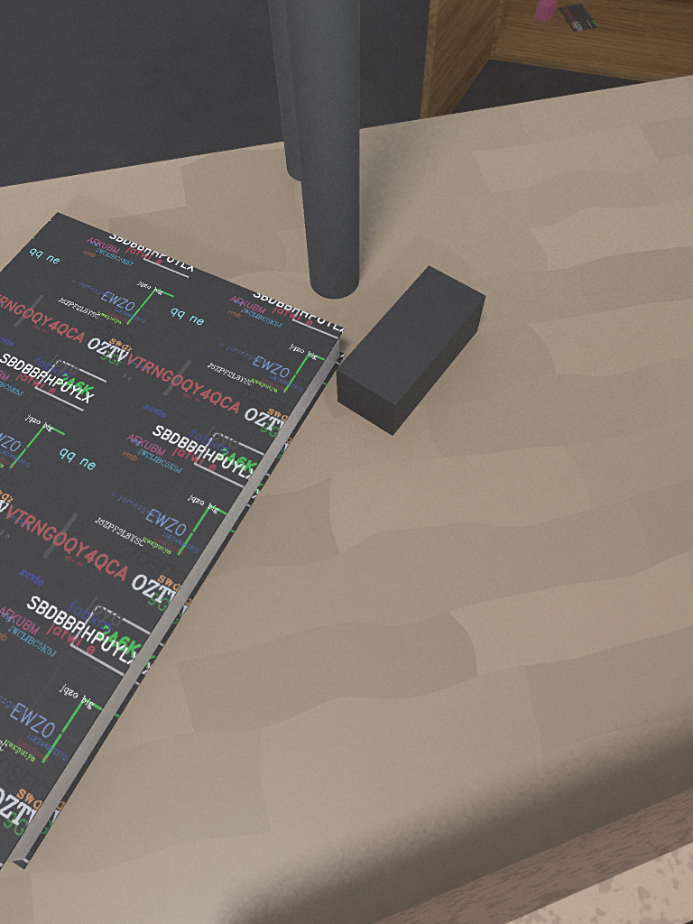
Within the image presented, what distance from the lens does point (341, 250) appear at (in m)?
0.276

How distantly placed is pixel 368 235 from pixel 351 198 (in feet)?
0.205

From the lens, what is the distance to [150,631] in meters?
0.219

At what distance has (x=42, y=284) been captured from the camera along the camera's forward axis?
0.932 feet

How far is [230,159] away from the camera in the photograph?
1.122ft

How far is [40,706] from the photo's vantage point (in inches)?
8.24

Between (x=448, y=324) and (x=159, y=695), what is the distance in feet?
0.551

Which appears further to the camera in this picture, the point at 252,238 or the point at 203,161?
the point at 203,161

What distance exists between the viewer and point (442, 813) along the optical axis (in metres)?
0.211

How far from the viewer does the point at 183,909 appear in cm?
20.1

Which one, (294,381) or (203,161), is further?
(203,161)

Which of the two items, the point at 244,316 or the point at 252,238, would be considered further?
the point at 252,238

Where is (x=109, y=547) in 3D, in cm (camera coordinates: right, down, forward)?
(-7.9, 2.8, 23.2)

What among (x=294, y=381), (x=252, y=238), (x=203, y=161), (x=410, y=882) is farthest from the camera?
(x=203, y=161)

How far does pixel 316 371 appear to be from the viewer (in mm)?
263

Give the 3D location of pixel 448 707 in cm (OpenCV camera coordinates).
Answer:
(3.3, 7.9, 22.4)

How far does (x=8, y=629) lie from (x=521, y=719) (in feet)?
0.543

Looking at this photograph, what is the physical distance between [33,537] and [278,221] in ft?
0.587

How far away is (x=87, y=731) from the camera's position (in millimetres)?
206

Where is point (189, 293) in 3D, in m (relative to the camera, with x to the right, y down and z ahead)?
(-0.064, -0.068, 0.281)

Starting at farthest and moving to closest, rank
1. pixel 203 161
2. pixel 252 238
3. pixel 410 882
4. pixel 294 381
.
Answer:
pixel 203 161
pixel 252 238
pixel 294 381
pixel 410 882

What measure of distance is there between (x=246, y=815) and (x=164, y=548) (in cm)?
8.7

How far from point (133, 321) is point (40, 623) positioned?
12.1 centimetres
